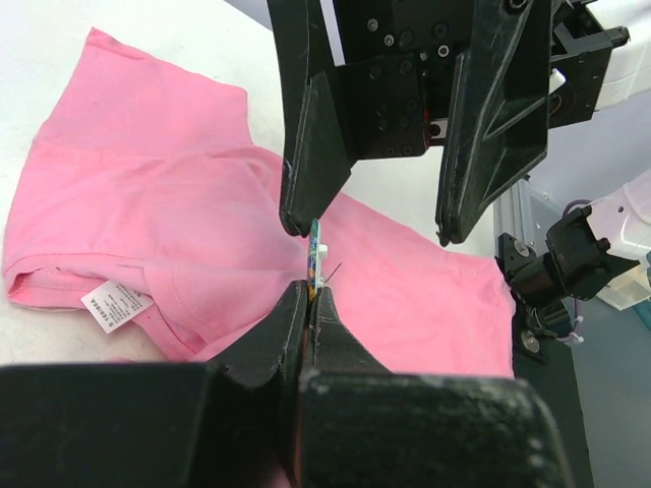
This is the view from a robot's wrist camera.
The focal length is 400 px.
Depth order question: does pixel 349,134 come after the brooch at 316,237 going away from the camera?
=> yes
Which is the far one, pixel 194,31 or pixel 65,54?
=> pixel 194,31
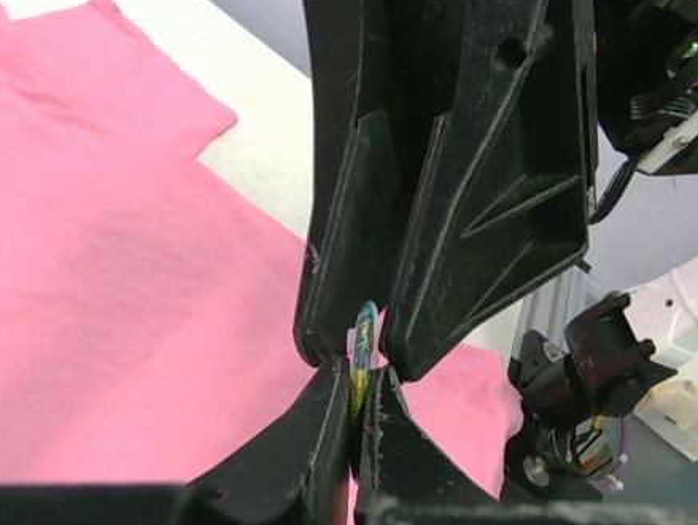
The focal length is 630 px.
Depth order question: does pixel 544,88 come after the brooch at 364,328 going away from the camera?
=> yes
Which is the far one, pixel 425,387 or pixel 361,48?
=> pixel 425,387
